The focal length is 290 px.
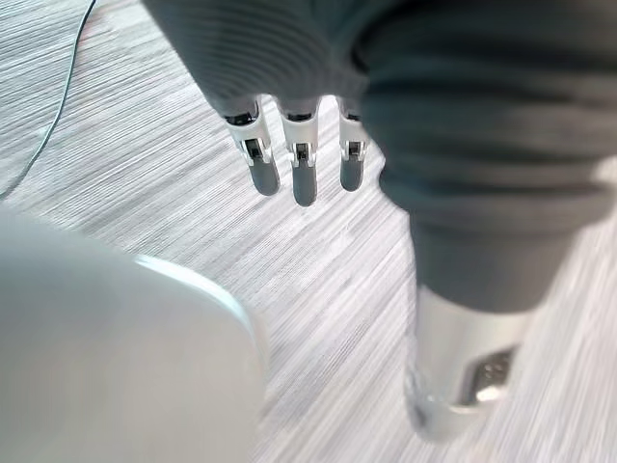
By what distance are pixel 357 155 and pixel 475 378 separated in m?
0.129

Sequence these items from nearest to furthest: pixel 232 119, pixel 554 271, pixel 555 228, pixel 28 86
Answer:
pixel 555 228
pixel 554 271
pixel 232 119
pixel 28 86

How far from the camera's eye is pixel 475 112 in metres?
0.049

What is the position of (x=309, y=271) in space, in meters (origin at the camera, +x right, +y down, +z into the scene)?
(-0.014, 0.067, 0.628)

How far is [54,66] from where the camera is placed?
0.486 metres

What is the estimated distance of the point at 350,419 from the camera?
2.123ft

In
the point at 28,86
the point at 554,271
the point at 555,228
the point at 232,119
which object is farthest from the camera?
the point at 28,86

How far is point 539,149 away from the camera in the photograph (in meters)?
0.049

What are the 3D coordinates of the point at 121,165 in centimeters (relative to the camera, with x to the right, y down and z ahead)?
(-32.0, -12.3, 48.0)

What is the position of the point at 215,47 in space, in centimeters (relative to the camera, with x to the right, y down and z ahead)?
(-2.0, -3.7, 5.7)

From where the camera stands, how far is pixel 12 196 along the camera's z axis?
40.8 centimetres

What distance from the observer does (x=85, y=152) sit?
0.459 meters

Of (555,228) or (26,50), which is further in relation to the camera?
(26,50)

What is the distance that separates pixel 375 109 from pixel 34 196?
0.556m

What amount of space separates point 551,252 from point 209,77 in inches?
3.51

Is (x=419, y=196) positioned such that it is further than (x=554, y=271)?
No

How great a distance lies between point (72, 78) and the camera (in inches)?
18.22

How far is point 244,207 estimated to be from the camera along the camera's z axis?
1.861 feet

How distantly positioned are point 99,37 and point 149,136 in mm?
178

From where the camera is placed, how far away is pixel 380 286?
73.1cm

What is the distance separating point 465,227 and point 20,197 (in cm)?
57.5

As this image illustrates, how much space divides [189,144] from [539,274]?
575 mm
